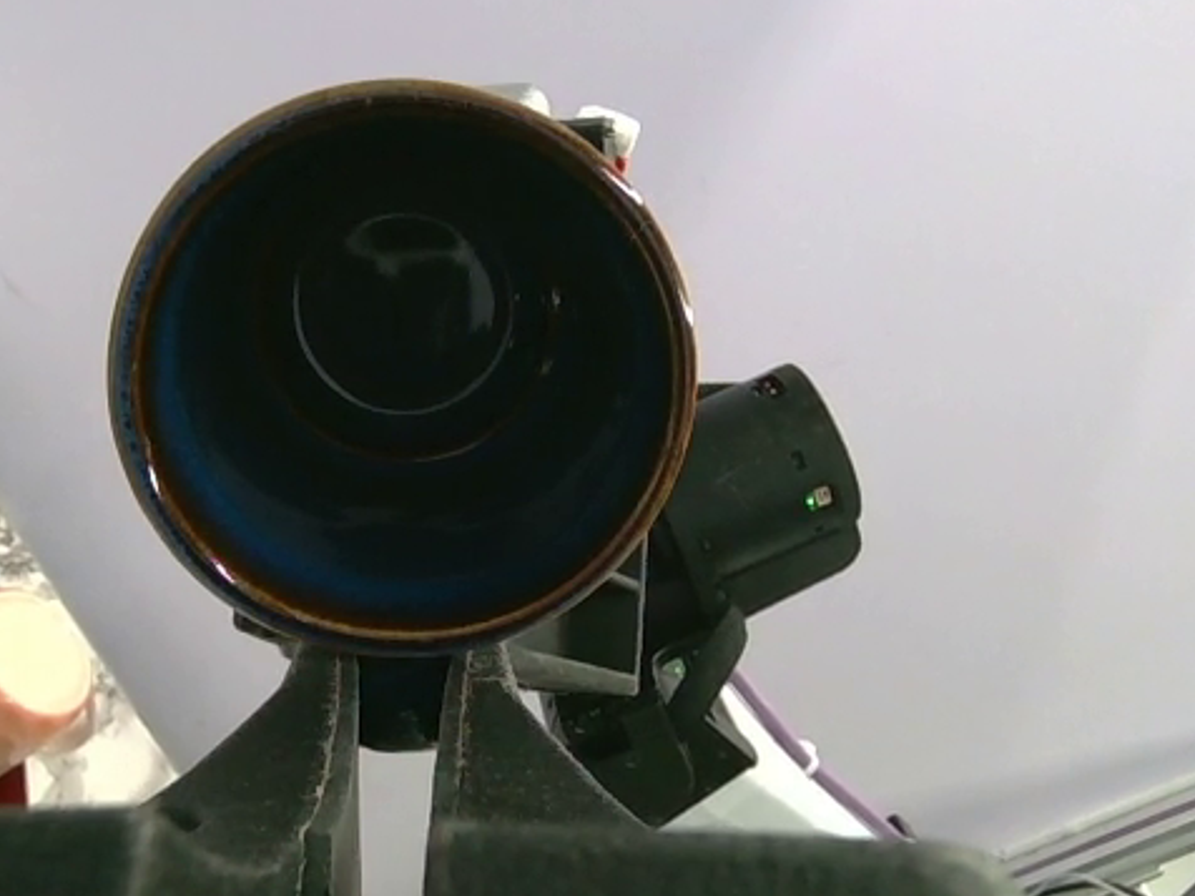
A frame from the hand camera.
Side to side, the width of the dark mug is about 6.3 centimeters.
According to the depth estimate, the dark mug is 13.2 centimeters from the camera.
